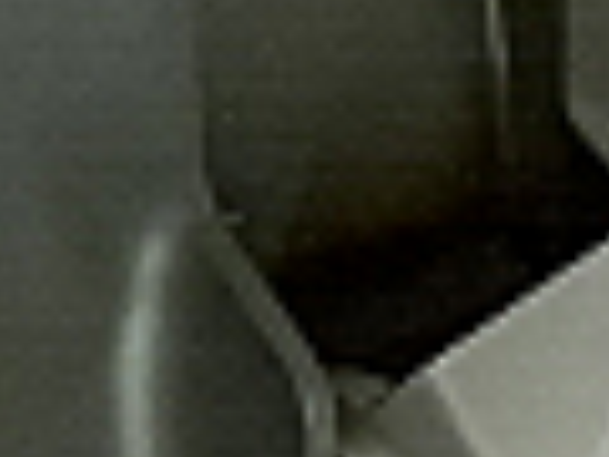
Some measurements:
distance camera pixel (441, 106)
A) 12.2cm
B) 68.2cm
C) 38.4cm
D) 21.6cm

C

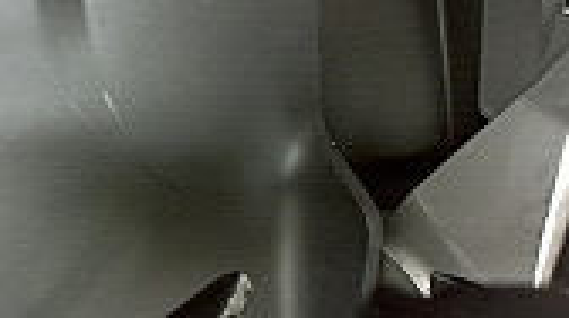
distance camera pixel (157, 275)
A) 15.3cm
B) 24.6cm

A

